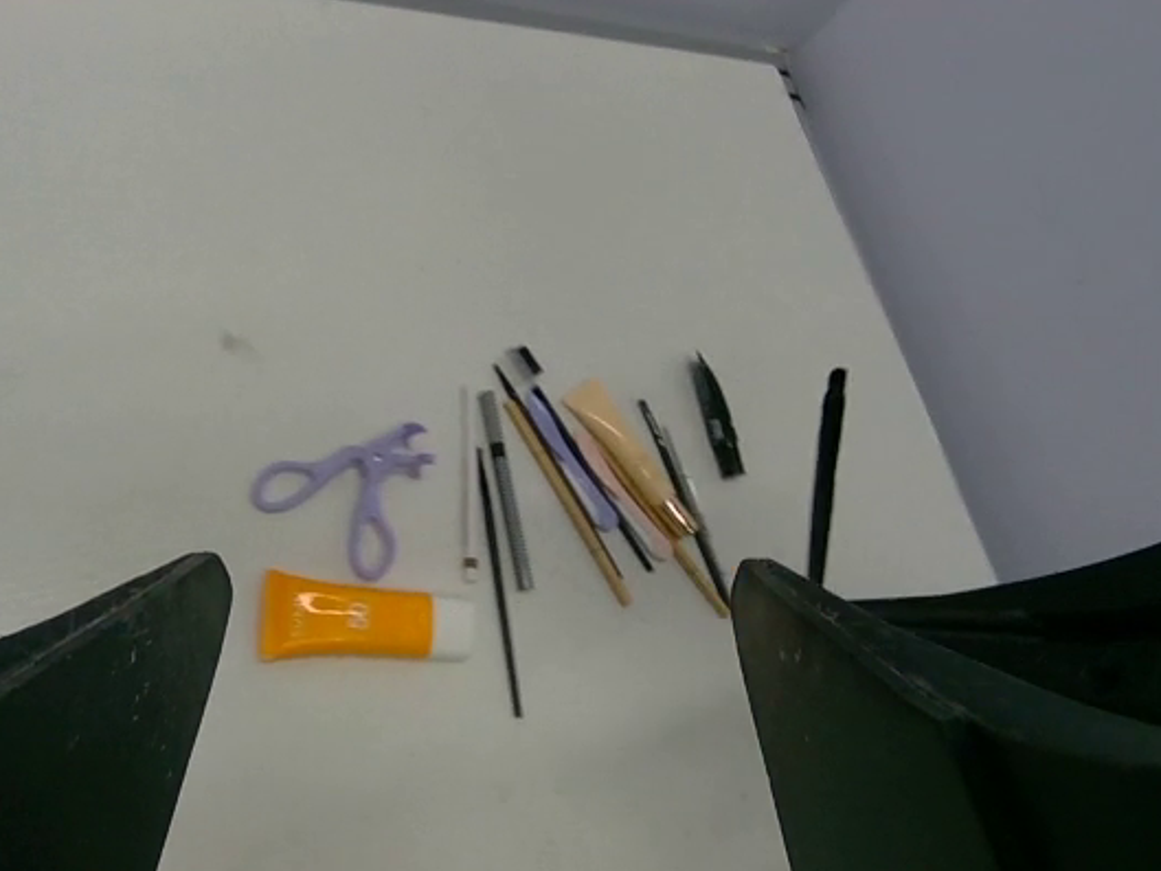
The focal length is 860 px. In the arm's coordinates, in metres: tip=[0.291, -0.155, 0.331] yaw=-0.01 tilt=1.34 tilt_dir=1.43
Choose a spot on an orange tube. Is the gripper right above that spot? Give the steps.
Orange tube: at (312, 615)
Where the gripper would land: (169, 748)
Offset right in the picture ≈ 0.057 m
Offset up in the picture ≈ 0.069 m
Picture right, in the arm's axes = (cos(yaw), sin(yaw)) = (cos(-0.01), sin(-0.01)) = (1.000, -0.010)
Picture up, in the arm's axes = (-sin(yaw), cos(yaw)) = (0.010, 1.000)
Move = offset right × picture right + offset up × picture up = 0.057 × (1.000, -0.010) + 0.069 × (0.010, 1.000) = (0.058, 0.068) m
Goal = tip + move = (0.291, -0.155) + (0.058, 0.068) = (0.349, -0.087) m
Distance to move = √(0.058² + 0.068²) = 0.089 m
Lined up (within 0.02 m)? 0.089 ≥ 0.02, so no
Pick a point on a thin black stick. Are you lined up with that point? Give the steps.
Thin black stick: at (488, 510)
Where the gripper would land: (169, 748)
Offset right in the picture ≈ 0.162 m
Offset up in the picture ≈ 0.151 m
Picture right, in the arm's axes = (cos(yaw), sin(yaw)) = (cos(-0.01), sin(-0.01)) = (1.000, -0.010)
Picture up, in the arm's axes = (-sin(yaw), cos(yaw)) = (0.010, 1.000)
Move = offset right × picture right + offset up × picture up = 0.162 × (1.000, -0.010) + 0.151 × (0.010, 1.000) = (0.164, 0.149) m
Goal = tip + move = (0.291, -0.155) + (0.164, 0.149) = (0.455, -0.006) m
Distance to move = √(0.164² + 0.149²) = 0.222 m
Lined up (within 0.02 m)? 0.222 ≥ 0.02, so no
